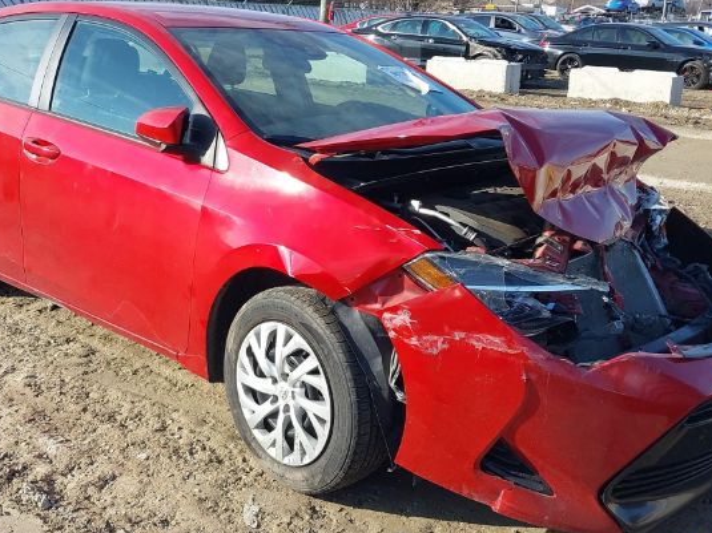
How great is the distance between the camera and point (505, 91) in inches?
717

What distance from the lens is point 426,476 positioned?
9.88 ft

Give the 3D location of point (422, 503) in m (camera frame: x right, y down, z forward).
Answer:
(0.24, 0.86, 3.35)

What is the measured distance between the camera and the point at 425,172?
136 inches

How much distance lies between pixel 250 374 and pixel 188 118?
3.34 ft

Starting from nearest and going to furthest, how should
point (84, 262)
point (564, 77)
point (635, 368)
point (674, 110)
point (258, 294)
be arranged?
point (635, 368), point (258, 294), point (84, 262), point (674, 110), point (564, 77)

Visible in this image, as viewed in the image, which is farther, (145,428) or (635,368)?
(145,428)

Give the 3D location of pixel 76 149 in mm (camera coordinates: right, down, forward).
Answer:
(-1228, -515, 3898)

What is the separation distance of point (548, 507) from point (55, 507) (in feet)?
5.54

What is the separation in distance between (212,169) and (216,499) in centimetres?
123

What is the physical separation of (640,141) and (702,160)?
7729 millimetres

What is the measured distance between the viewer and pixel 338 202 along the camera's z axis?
3.11m

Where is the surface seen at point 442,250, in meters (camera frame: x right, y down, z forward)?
(0.28, -0.05, 2.98)

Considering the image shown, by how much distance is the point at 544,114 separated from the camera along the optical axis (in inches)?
139

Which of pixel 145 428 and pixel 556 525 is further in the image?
pixel 145 428

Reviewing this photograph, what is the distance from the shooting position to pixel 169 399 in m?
4.02

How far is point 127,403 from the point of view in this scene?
3.96 metres

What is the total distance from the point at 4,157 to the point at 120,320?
3.50 ft

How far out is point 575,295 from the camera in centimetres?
313

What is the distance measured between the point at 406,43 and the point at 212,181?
1877cm

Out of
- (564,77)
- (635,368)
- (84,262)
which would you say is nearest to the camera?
(635,368)

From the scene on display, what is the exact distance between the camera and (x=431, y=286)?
290 cm

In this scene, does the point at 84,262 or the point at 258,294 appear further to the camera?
the point at 84,262
